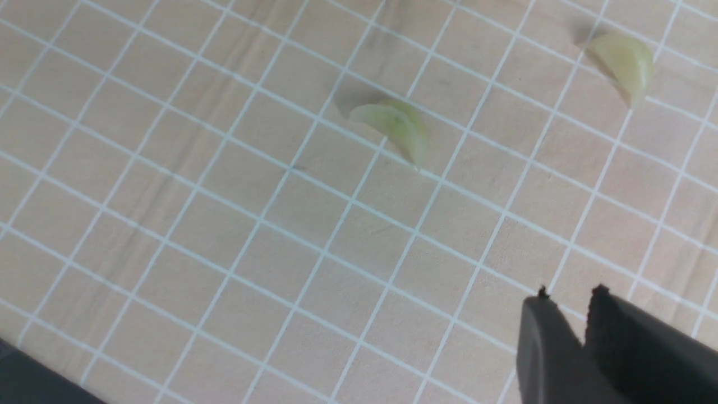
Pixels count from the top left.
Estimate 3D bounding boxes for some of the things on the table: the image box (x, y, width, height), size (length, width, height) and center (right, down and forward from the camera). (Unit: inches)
1. green vegetable piece: [349, 99, 79, 70], [2.3, 1.3, 1.1], [1.0, -2.1, 13.6] in
2. green vegetable piece: [587, 33, 68, 75], [2.1, 1.2, 0.6], [7.4, -3.9, 14.1] in

